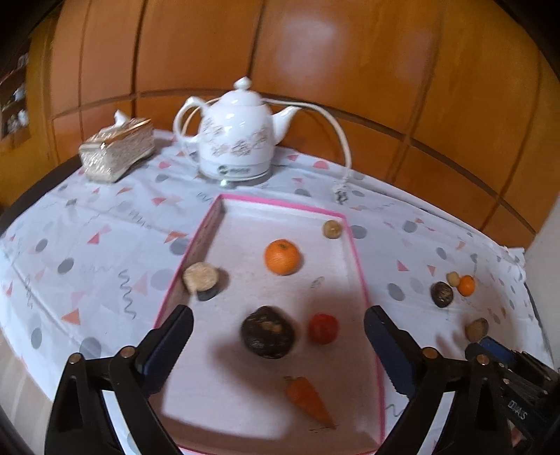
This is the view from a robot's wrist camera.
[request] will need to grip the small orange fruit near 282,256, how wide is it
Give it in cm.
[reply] 4.0 cm
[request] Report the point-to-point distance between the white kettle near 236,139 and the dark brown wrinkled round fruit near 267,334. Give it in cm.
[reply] 29.9 cm
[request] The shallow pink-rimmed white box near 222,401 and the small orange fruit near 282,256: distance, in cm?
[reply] 15.2 cm
